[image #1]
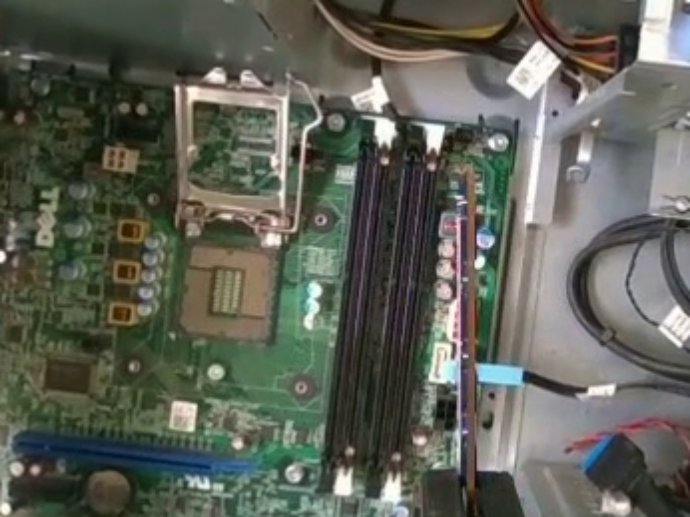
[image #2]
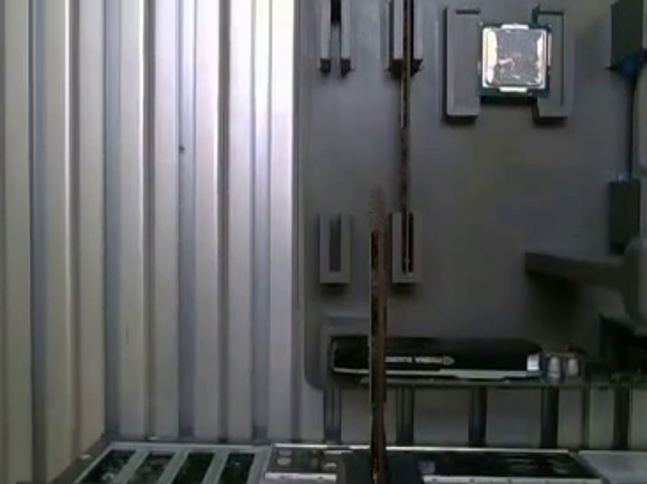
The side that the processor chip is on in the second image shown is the right.
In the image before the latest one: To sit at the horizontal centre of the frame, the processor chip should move right.
